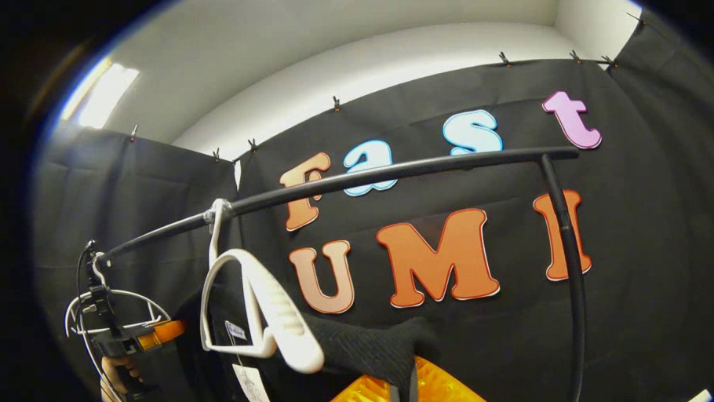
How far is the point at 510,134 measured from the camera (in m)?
0.755

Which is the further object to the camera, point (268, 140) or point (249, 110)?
point (249, 110)

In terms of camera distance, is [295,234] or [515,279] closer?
[515,279]

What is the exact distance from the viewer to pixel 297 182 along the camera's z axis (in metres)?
1.180

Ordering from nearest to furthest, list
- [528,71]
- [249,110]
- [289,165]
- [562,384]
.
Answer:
[562,384] < [528,71] < [289,165] < [249,110]

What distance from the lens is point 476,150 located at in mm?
796

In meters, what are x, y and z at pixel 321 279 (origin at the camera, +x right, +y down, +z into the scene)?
(-0.151, 0.350, 0.951)

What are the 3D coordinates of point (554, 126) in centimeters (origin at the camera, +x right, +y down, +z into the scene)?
(69.0, -35.4, 67.5)

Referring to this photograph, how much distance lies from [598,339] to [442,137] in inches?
39.99

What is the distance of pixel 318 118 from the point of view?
4.211 feet

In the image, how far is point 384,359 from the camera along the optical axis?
0.100 metres

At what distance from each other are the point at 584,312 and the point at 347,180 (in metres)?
0.331

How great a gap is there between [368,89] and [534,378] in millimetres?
1617

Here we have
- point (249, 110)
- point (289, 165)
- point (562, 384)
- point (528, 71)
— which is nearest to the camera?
point (562, 384)

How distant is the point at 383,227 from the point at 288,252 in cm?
49.1

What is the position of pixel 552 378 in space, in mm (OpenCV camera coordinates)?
(644, 662, 441)

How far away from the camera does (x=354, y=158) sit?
41.66 inches

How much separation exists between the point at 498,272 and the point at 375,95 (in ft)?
3.416

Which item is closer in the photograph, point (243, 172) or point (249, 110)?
point (243, 172)

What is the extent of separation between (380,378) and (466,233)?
0.705 metres

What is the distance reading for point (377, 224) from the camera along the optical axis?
88.3 cm

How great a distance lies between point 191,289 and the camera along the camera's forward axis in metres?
0.924

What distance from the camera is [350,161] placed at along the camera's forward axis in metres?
1.063
